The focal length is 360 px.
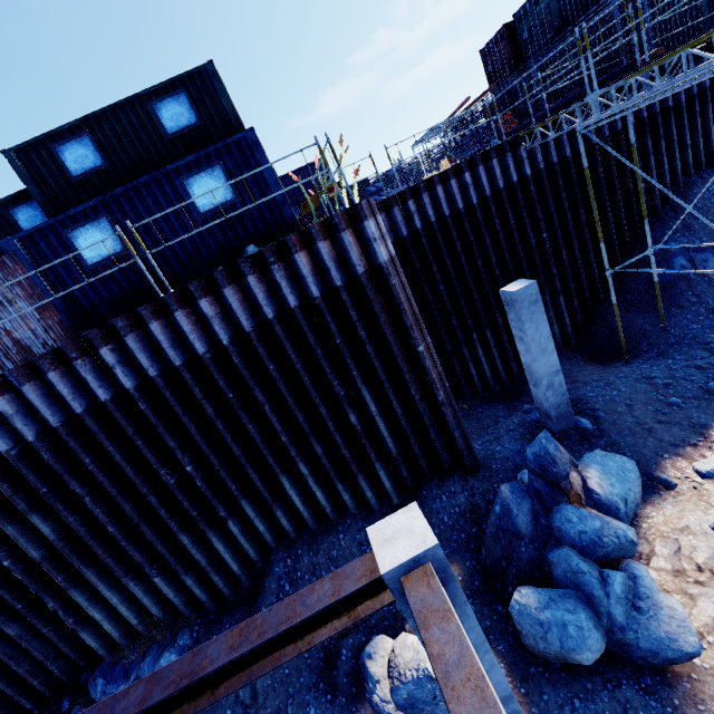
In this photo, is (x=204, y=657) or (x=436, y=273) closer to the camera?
(x=204, y=657)

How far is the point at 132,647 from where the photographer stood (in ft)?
27.0

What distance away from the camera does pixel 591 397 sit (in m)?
10.6

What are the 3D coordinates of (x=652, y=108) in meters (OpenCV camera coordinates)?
(9.77, -8.22, 11.82)

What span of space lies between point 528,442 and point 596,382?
350cm

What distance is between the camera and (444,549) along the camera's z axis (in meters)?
7.93

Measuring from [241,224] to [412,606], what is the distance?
8567 mm

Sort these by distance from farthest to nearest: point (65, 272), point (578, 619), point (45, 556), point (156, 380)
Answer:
1. point (65, 272)
2. point (45, 556)
3. point (156, 380)
4. point (578, 619)

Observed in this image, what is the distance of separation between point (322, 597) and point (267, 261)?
216 inches

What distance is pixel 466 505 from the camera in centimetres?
847

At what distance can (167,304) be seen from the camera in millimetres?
6609

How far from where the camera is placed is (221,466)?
299 inches

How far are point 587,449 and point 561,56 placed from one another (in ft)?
54.9

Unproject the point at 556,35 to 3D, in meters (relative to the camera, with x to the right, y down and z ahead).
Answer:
(8.75, -14.14, 15.68)

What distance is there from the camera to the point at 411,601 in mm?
3066

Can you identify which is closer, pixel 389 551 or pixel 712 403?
pixel 389 551

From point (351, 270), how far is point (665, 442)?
27.0 ft

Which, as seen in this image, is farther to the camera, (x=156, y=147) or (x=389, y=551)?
(x=156, y=147)

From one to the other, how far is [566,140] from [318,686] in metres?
15.8

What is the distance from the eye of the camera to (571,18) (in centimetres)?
1546

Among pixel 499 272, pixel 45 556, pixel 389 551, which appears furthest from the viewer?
pixel 499 272

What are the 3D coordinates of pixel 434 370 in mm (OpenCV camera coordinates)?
(1768, 318, 8141)

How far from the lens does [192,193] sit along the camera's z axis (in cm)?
841
